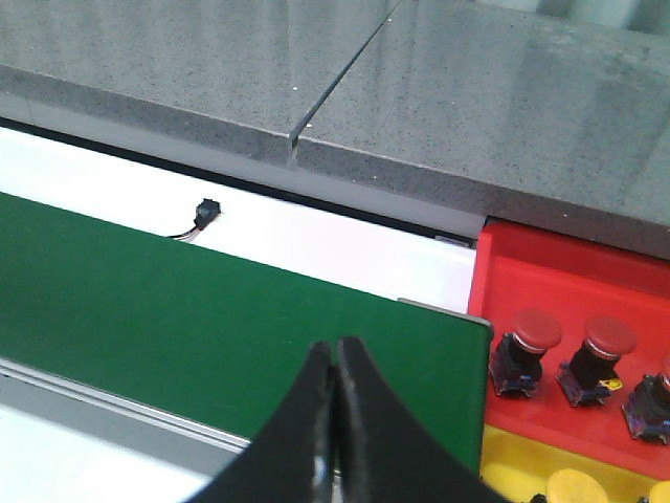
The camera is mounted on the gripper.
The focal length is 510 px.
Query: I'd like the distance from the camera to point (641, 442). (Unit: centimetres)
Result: 41.4cm or so.
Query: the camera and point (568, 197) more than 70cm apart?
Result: no
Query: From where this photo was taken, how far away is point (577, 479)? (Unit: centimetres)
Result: The depth is 31.3cm.
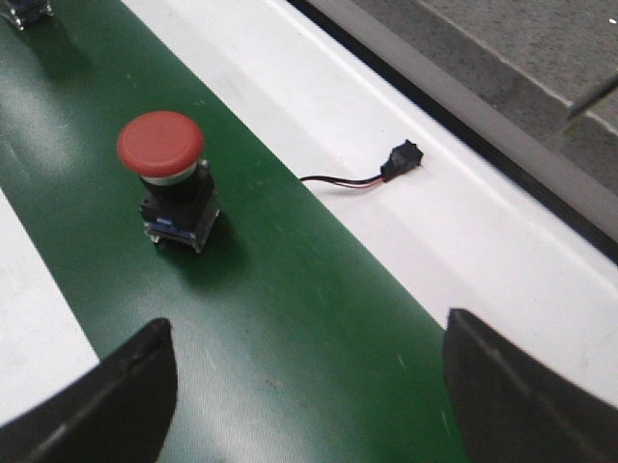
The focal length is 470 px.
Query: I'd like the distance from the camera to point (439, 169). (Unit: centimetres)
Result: 40.4cm or so.
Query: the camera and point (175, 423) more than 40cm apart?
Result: no
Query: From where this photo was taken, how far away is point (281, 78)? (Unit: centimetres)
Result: The depth is 45.0cm.
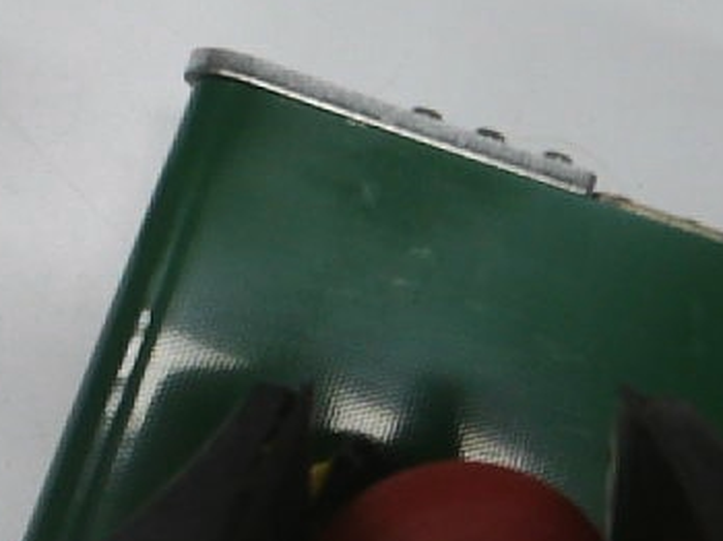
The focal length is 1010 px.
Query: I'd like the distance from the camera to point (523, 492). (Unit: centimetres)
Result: 11.2cm or so.
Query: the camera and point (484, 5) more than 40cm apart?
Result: no
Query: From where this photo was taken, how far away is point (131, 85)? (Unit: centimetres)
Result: The depth is 26.1cm.
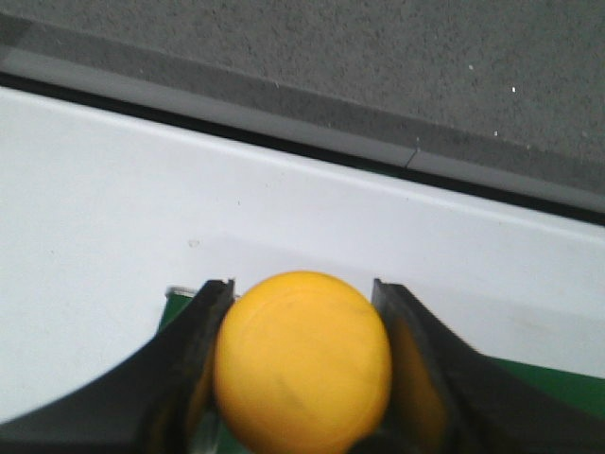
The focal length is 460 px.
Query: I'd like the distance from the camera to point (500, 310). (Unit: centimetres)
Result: 41.6cm or so.
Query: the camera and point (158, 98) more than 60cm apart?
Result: no
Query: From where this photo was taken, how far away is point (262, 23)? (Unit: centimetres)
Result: The depth is 41.1cm.
